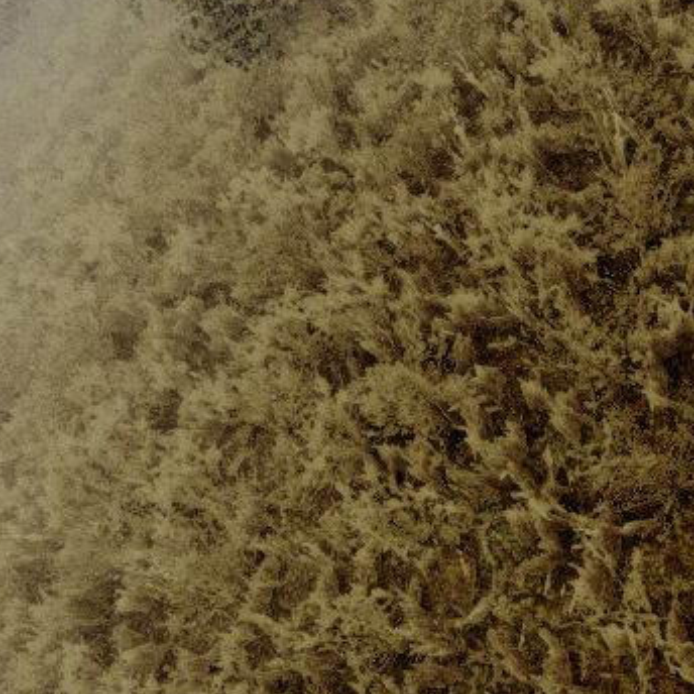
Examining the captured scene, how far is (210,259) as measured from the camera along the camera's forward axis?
5.56 metres

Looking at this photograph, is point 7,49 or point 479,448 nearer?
point 479,448

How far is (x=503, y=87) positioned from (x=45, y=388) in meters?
4.68

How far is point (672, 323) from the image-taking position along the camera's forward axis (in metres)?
3.12

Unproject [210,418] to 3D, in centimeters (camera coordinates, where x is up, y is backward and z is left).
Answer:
(-48, -481, 99)

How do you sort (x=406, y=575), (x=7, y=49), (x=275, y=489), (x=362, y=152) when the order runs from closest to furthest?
(x=406, y=575), (x=275, y=489), (x=362, y=152), (x=7, y=49)

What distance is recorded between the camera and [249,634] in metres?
4.07

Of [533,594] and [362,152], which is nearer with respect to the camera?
[533,594]

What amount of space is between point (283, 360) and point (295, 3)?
4552 millimetres

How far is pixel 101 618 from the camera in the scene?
481 centimetres

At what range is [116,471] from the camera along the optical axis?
5122 millimetres

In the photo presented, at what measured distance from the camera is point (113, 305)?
6.13 m

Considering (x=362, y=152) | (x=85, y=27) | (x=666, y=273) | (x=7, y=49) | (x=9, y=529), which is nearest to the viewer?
(x=666, y=273)

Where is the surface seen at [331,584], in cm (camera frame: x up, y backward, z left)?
(-127, -391, 9)

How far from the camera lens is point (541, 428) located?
12.0 ft

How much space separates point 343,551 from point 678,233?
2.64 meters

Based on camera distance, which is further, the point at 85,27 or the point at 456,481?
the point at 85,27

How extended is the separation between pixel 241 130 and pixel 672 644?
562 cm

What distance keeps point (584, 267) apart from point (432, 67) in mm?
2052

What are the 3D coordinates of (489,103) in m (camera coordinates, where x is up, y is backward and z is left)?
(1.90, -4.79, -1.11)

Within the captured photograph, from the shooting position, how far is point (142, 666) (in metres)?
4.38

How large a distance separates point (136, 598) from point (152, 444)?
1.05 m

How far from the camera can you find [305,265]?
5.07 meters
